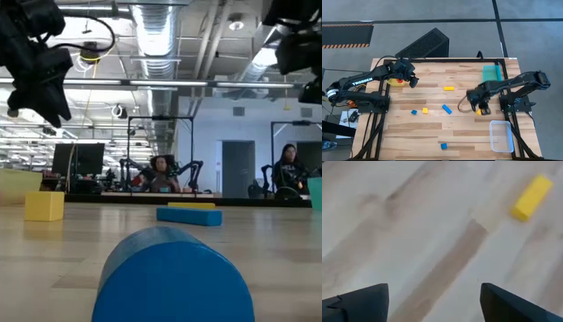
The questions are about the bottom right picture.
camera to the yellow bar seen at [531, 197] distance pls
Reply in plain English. It's about 30.4cm away.
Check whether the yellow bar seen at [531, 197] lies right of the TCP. Yes
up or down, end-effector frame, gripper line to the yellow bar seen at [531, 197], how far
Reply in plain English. That's 2.6cm up, gripper frame.
